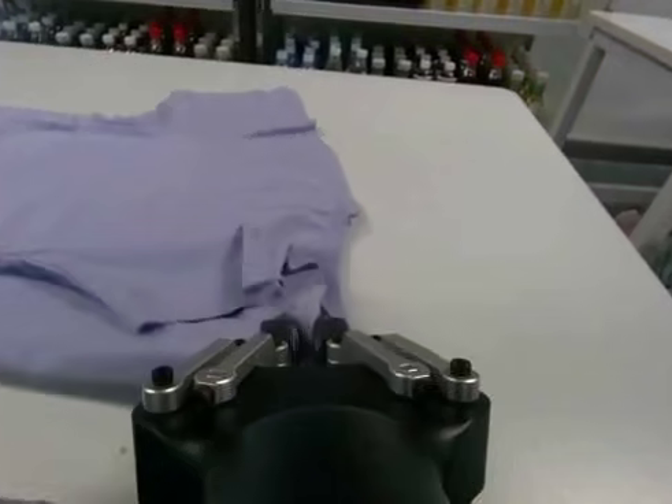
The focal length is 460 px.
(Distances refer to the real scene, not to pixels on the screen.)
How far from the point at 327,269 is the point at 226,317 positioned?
0.250 ft

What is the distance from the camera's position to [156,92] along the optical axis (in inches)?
21.41

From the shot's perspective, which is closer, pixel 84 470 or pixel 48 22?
pixel 84 470

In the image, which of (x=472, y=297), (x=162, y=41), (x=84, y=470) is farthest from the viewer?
(x=162, y=41)

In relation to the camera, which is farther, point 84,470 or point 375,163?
point 375,163

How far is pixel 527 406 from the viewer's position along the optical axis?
0.267 meters

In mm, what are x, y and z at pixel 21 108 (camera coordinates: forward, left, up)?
(471, 340, 154)

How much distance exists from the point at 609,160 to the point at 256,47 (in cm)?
188.2

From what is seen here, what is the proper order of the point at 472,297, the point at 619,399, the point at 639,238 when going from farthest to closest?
1. the point at 639,238
2. the point at 472,297
3. the point at 619,399

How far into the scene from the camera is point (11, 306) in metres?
0.269

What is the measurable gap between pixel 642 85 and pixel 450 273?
2.299 meters

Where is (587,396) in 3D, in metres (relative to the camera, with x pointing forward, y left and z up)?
(0.276, -0.150, -0.086)

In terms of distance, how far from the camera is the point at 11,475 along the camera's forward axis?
204mm

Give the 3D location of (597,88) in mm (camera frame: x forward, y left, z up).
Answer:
(2110, -1180, 739)

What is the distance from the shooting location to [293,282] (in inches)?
11.78

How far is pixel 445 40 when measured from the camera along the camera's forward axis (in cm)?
156.6

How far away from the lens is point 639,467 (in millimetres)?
246

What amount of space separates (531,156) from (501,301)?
9.80 inches

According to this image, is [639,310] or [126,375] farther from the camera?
[639,310]

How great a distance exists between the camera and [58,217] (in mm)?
332

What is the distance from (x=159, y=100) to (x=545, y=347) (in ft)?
1.571

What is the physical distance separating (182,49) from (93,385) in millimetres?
1384

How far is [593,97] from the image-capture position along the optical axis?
84.28 inches
